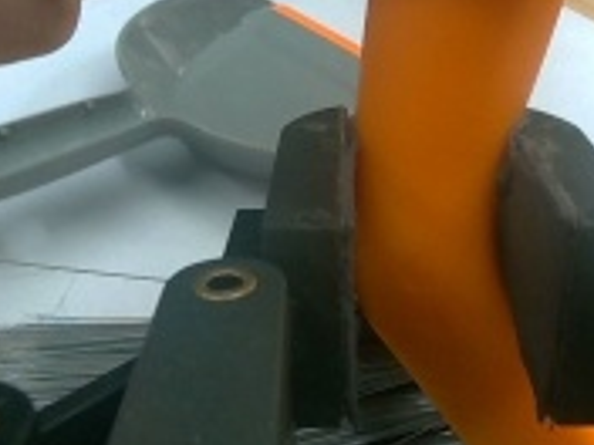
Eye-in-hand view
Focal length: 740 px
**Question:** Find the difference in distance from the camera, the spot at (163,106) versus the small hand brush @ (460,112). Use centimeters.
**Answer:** Approximately 23.7 cm.

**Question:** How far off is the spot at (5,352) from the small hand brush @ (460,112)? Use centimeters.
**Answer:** Around 20.9 cm, point to point.

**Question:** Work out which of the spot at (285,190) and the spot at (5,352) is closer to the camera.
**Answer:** Pretty sure it's the spot at (285,190).

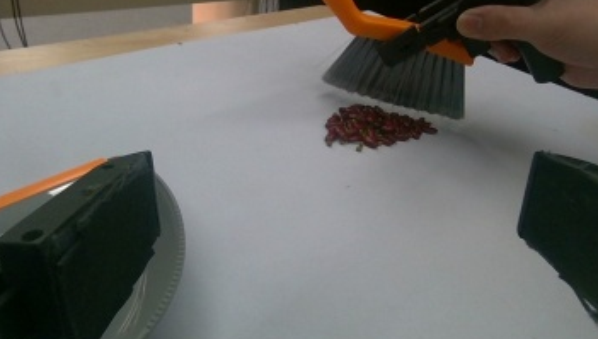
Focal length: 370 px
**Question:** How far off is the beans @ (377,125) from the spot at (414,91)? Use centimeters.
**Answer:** Around 9.4 cm, point to point.

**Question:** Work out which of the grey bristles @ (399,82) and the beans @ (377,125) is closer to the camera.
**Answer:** Pretty sure it's the beans.

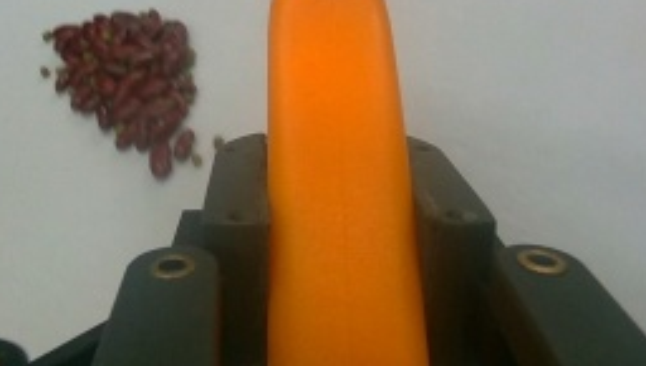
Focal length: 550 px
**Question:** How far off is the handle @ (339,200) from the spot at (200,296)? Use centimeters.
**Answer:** Around 2.2 cm, point to point.

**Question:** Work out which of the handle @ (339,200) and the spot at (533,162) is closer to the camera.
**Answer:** Pretty sure it's the handle @ (339,200).

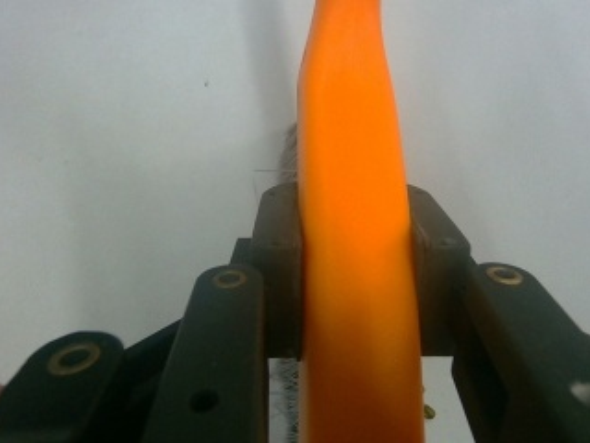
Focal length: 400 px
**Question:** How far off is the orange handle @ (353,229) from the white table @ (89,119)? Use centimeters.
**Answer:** Around 13.3 cm, point to point.

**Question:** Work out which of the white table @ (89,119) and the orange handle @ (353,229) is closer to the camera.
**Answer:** Pretty sure it's the orange handle.

